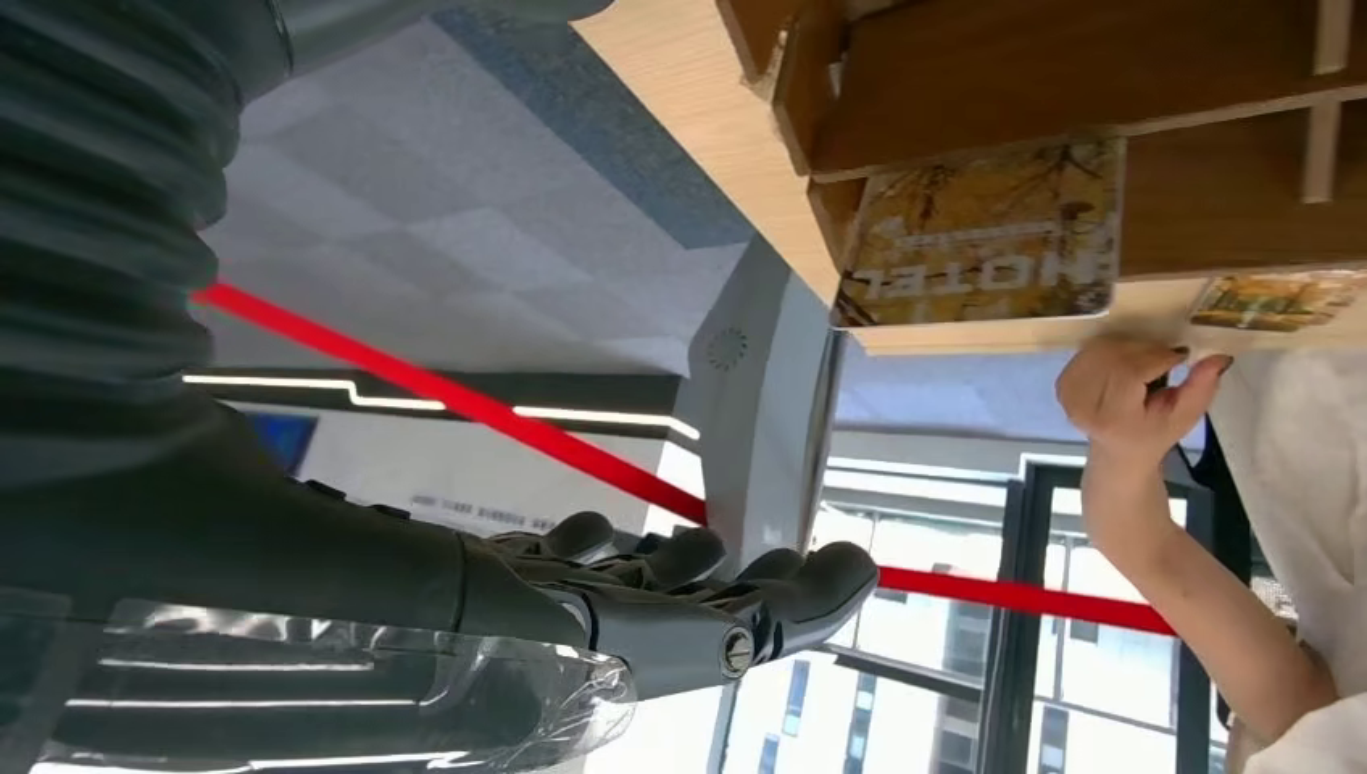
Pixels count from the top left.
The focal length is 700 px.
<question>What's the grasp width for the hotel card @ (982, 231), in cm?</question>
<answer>~5.4 centimeters</answer>
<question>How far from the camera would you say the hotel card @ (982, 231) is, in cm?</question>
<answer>~14.0 centimeters</answer>
